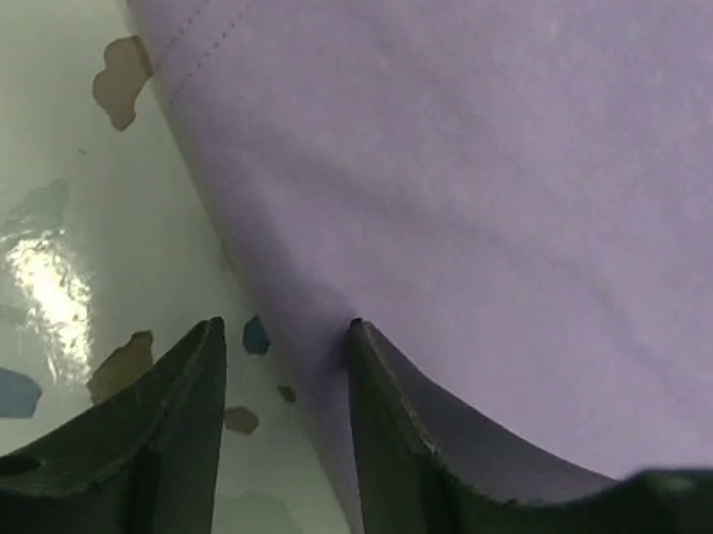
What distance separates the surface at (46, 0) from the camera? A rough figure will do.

Measured from the camera, the surface at (46, 0) is 13 centimetres away.

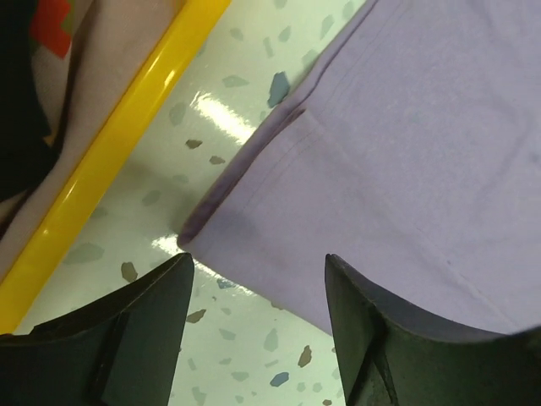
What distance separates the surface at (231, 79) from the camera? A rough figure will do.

Measured from the camera, the surface at (231, 79) is 19 centimetres away.

